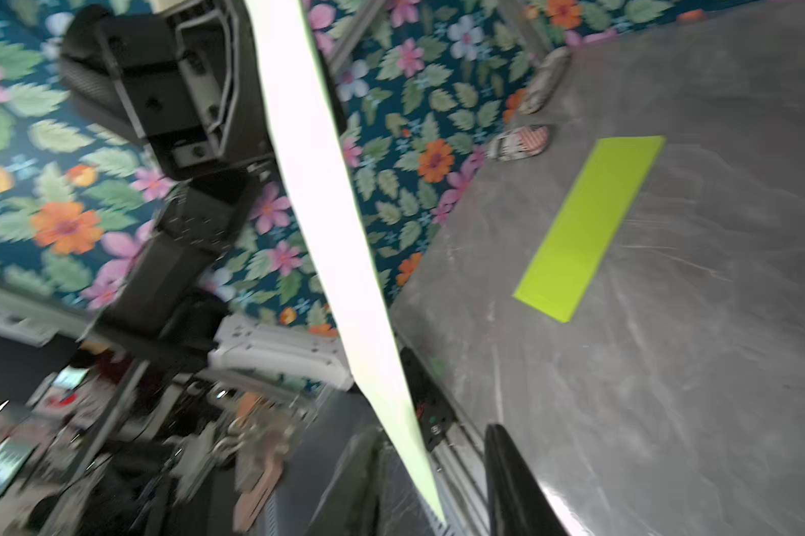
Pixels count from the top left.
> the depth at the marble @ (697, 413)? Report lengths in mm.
approximately 330 millimeters
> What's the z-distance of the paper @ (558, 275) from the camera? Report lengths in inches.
approximately 20.5 inches
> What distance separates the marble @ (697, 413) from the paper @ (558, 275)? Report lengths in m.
approximately 0.228 meters
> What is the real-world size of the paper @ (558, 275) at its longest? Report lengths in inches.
approximately 11.7 inches
